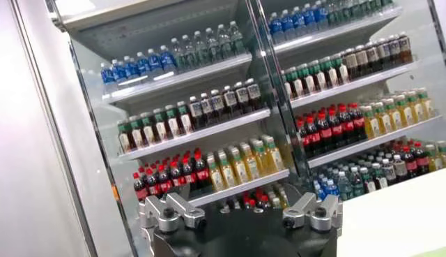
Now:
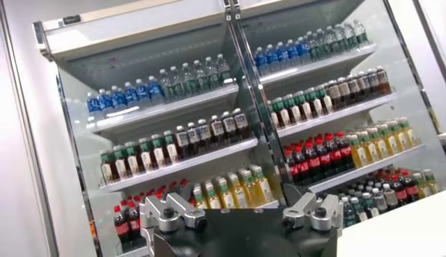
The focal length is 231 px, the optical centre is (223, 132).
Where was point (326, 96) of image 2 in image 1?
[342, 66]
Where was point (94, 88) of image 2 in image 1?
[107, 58]
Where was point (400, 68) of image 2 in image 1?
[425, 33]
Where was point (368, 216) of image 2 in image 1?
[377, 187]
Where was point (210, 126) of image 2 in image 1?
[222, 97]
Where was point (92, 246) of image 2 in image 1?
[115, 207]
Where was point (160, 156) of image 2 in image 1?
[174, 126]
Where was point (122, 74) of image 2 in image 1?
[134, 43]
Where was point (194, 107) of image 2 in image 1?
[206, 77]
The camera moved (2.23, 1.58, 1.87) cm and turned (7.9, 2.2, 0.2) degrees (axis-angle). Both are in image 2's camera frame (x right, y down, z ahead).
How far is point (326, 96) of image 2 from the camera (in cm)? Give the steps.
Same point in image 1: (342, 66)
Lens distortion: small
Corrected for the turn = (342, 66) rotated by (-7.9, -2.2, -0.2) degrees = (328, 100)
Shift in y = 100 - 96 = 4 px, too small to triangulate
Depth by eye: about 141.9 cm
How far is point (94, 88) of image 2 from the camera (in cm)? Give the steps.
Same point in image 1: (107, 58)
Lens distortion: small
Corrected for the turn = (107, 58) rotated by (-7.9, -2.2, -0.2) degrees = (100, 91)
Shift in x = 100 - 94 = 6 px, too small to triangulate
Depth by eye: about 145.0 cm
